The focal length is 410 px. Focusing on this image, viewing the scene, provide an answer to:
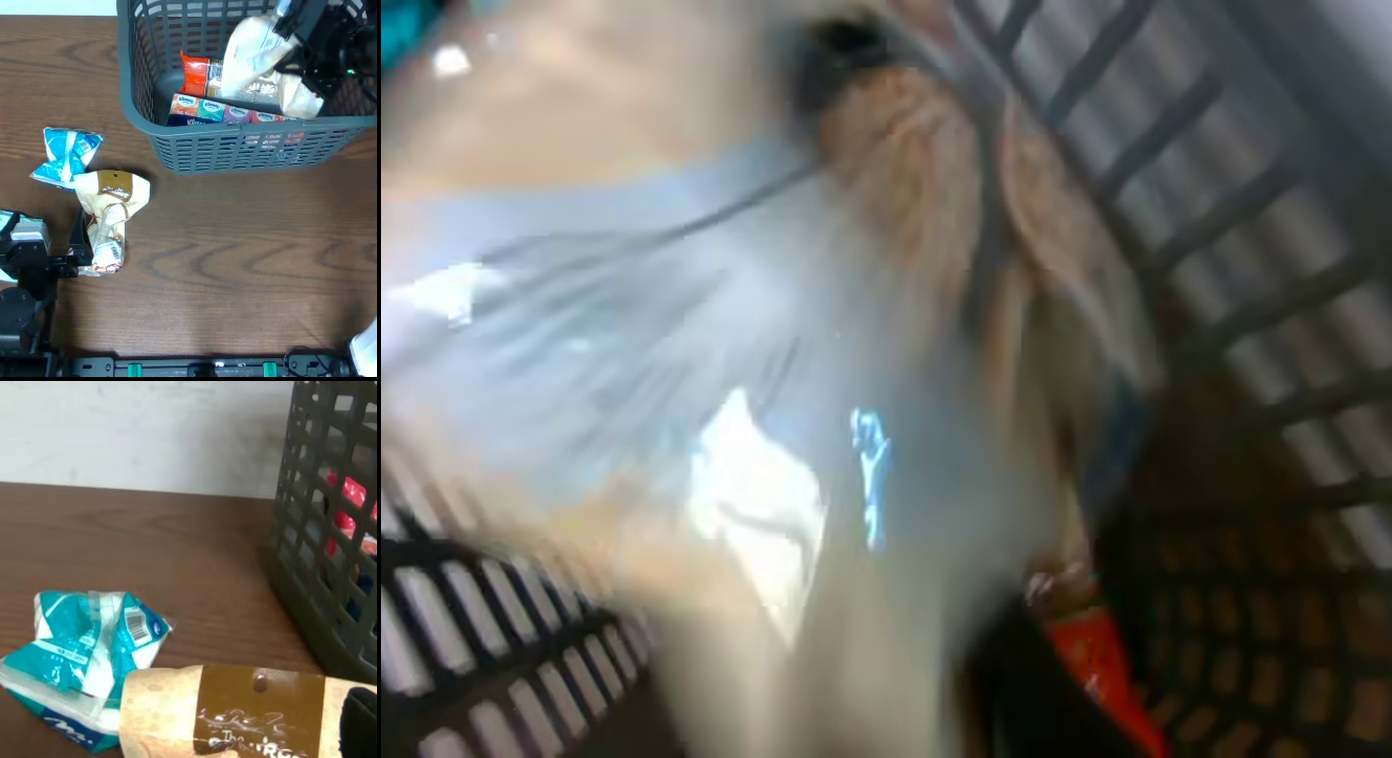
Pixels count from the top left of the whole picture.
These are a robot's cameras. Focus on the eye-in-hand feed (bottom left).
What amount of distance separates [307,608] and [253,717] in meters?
0.147

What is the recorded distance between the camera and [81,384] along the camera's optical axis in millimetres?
523

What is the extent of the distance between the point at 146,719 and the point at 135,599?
101 millimetres

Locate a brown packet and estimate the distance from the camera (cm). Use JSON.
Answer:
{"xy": [246, 724], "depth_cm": 23.7}

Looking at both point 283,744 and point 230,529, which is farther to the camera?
point 230,529

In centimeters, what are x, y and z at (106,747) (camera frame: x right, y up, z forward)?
(-5.1, -10.9, 24.7)

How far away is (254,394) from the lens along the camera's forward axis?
55.9 centimetres

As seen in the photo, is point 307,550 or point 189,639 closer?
point 189,639

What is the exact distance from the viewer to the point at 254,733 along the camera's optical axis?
0.775ft

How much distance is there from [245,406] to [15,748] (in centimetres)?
49.5

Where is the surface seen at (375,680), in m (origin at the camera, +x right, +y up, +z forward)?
(0.118, -0.072, 0.293)

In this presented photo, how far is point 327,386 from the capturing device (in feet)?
1.026

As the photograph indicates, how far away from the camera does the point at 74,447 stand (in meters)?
0.566

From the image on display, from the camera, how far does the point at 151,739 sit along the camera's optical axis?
0.231 meters

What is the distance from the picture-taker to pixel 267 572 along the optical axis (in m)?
0.468

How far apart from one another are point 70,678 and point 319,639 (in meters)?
0.206

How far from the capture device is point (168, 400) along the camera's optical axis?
55.0cm

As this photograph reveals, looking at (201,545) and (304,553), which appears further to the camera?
(201,545)
